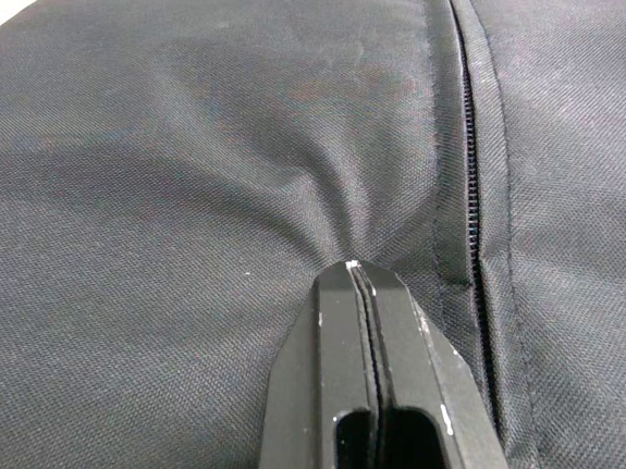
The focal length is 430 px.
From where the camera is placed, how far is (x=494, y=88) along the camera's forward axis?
0.394ft

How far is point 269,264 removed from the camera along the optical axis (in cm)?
10.4

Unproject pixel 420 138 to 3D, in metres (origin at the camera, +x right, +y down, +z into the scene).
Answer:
(0.029, -0.025, 0.114)

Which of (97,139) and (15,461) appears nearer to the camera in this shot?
(15,461)

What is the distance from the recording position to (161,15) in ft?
0.53

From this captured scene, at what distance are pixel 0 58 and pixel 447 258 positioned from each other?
17.0 centimetres

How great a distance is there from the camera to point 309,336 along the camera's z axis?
0.07 meters

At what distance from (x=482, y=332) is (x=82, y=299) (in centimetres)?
8.7

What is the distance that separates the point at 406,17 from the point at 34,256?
138 millimetres

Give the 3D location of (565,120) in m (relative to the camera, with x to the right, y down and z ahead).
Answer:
(0.068, -0.031, 0.115)

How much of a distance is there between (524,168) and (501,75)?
0.115ft

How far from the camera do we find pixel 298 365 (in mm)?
67

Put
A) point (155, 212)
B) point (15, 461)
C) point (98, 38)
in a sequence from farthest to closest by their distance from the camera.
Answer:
point (98, 38), point (155, 212), point (15, 461)

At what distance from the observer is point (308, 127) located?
0.12 metres

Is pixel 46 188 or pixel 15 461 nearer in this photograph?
pixel 15 461

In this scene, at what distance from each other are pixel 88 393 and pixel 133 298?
22 mm

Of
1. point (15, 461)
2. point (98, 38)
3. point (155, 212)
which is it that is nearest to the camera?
point (15, 461)

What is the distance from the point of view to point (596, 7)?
146 millimetres

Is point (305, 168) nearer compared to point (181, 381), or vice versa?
point (181, 381)

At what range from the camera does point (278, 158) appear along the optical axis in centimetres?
11.9

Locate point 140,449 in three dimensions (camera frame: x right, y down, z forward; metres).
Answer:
(-0.031, 0.039, 0.077)

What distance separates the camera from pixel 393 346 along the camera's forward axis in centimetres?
6.7

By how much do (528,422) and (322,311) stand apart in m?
0.04
